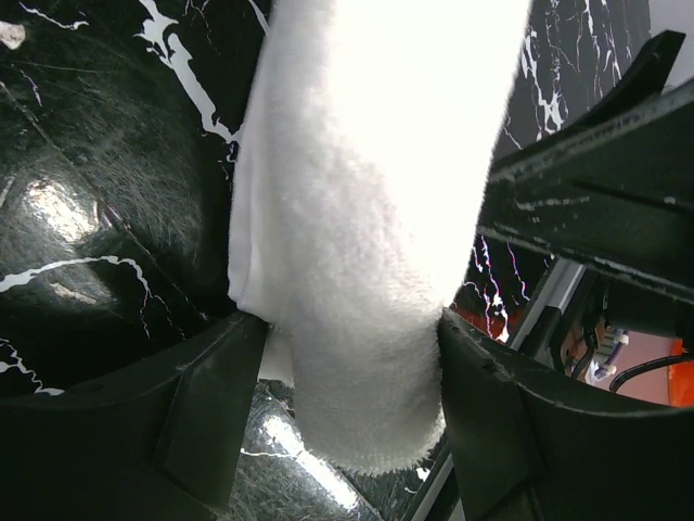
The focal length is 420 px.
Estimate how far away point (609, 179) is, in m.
0.12
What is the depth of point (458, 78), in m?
0.11
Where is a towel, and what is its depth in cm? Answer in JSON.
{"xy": [376, 103], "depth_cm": 10.6}
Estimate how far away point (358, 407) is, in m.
0.12
